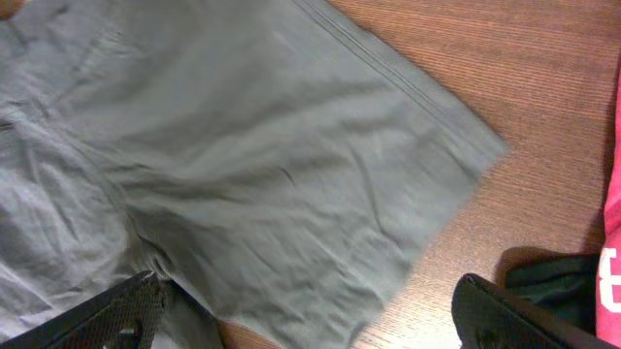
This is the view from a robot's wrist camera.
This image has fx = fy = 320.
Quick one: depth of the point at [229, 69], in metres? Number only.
0.322

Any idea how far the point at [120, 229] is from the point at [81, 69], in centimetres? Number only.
18.4

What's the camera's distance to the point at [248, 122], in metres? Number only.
0.322

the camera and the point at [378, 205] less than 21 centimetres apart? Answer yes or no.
no

